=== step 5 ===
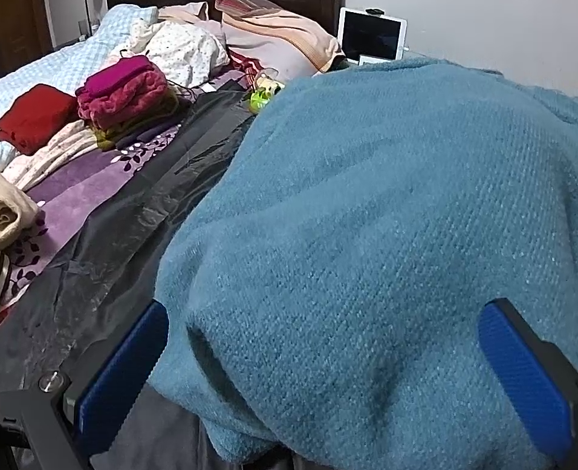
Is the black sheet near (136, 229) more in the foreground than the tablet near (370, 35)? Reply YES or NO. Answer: YES
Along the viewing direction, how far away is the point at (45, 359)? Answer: about 27.1cm
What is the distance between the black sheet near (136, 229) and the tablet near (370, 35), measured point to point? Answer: about 86.5cm
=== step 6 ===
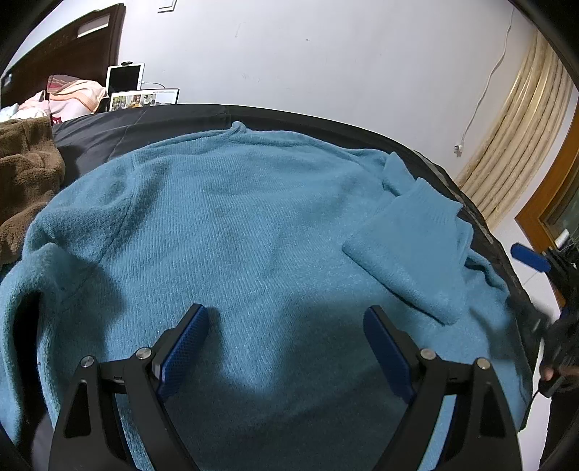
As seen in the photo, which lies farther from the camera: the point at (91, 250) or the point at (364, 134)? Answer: the point at (364, 134)
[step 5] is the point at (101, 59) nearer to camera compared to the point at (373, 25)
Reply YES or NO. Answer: NO
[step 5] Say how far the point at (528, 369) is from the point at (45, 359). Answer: about 34.4cm
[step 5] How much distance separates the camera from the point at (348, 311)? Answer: about 11.6cm
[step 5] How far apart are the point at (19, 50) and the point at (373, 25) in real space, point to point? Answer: about 347.3cm
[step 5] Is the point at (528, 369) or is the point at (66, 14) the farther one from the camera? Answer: the point at (66, 14)
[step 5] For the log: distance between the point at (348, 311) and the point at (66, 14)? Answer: about 367.5cm
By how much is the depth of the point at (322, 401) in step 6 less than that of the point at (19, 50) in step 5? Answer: 249.1cm
